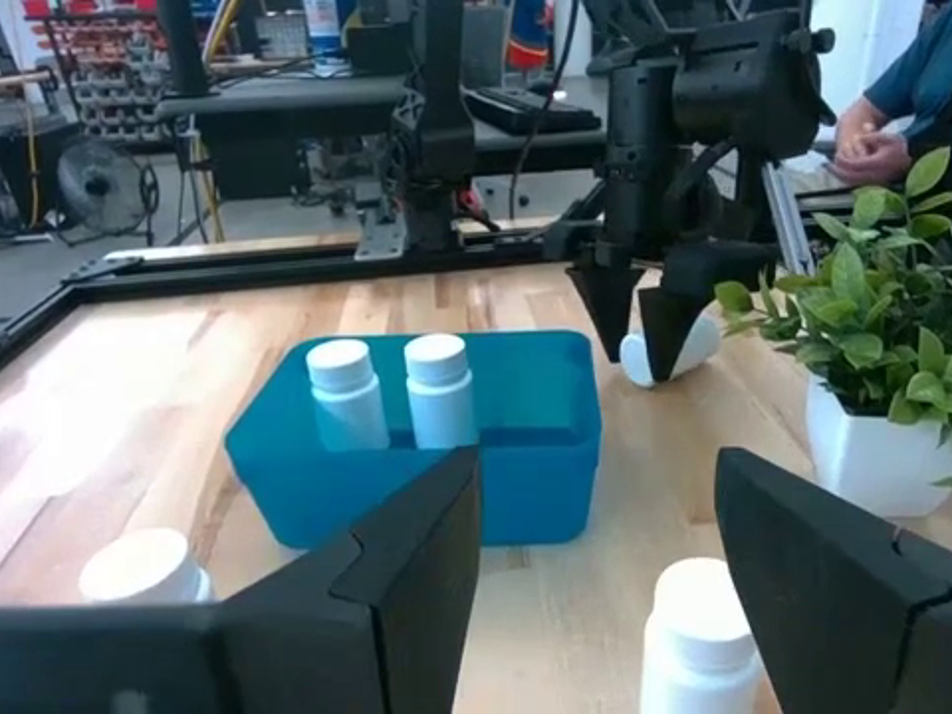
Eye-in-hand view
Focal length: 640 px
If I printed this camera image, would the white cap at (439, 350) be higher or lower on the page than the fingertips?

Higher.

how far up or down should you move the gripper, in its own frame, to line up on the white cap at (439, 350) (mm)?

65 millimetres down.

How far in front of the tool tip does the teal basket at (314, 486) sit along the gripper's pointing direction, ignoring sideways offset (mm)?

176 millimetres.

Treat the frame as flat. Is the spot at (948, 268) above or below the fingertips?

Above.

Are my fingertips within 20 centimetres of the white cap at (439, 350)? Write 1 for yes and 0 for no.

0

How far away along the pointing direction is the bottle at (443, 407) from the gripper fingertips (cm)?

25.2 centimetres.

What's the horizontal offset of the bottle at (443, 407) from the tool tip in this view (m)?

0.070 metres left.

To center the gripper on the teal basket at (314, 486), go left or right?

Left.

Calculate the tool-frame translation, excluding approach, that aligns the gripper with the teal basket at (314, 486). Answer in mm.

122 millimetres left, then 107 millimetres down.

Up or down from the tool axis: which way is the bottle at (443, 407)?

Down.

